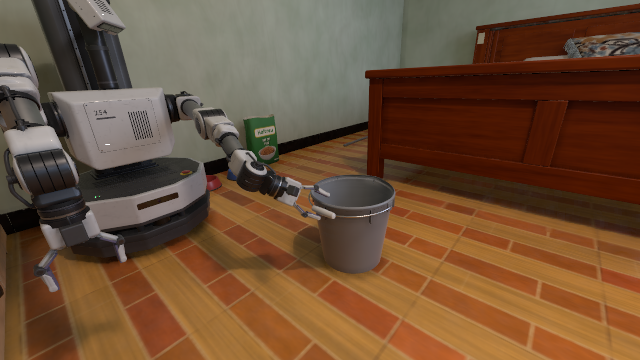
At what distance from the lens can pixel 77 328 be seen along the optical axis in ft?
2.365

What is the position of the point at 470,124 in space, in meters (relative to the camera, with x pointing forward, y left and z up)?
(1.229, -0.701, 0.259)

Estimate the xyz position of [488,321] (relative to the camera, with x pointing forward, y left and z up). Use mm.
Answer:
(693, -443, -372)

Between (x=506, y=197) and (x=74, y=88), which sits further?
(x=506, y=197)

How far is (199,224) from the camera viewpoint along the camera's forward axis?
4.026ft

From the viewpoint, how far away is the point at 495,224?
1.131 metres

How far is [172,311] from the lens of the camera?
763mm

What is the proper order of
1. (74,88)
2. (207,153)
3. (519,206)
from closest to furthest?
1. (74,88)
2. (519,206)
3. (207,153)

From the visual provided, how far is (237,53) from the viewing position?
1835 millimetres

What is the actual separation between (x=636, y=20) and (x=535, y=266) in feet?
8.703

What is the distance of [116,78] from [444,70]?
134.7 cm

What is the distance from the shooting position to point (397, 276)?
86.1cm

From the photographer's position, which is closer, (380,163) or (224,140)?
(224,140)

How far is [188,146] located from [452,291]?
65.28 inches

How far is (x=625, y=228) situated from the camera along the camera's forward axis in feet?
3.499

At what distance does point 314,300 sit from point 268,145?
1.426 metres

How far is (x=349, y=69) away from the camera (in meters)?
2.781

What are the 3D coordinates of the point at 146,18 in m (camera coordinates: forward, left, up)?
(1.417, 0.932, 0.867)

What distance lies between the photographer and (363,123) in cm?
317.7

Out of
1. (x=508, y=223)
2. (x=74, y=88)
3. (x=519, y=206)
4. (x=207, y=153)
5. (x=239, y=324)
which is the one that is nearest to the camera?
(x=239, y=324)

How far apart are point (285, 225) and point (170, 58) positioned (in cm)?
121.4

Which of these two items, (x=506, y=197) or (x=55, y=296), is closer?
(x=55, y=296)

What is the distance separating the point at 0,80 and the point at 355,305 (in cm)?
91.3
